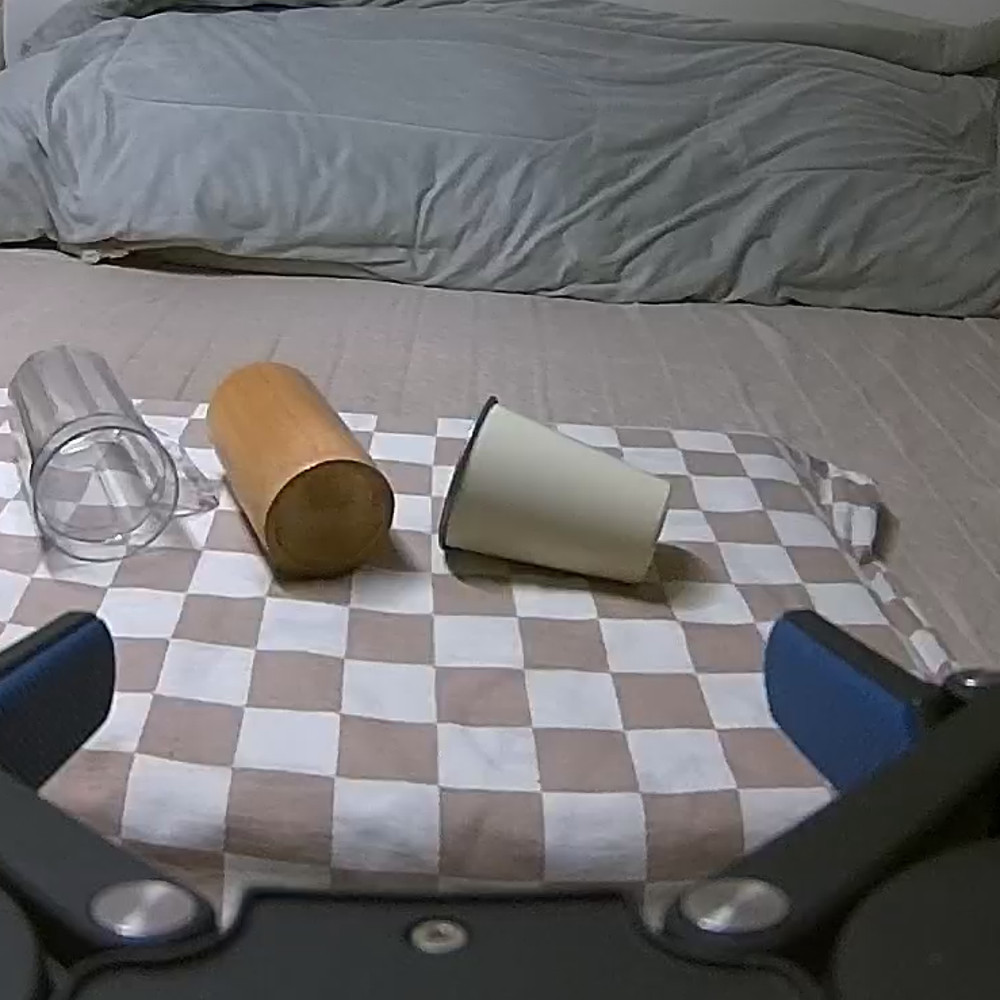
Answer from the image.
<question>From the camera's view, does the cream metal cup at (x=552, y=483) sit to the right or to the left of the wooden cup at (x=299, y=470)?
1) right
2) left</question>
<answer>1) right</answer>
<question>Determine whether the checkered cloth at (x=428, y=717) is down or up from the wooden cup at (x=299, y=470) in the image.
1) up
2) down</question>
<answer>2) down</answer>
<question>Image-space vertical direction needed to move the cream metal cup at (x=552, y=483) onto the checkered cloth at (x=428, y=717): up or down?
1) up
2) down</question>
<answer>2) down</answer>
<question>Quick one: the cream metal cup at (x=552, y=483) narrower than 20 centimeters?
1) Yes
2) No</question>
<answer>1) Yes</answer>
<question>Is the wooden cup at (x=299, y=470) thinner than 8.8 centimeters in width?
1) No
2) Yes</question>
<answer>2) Yes</answer>
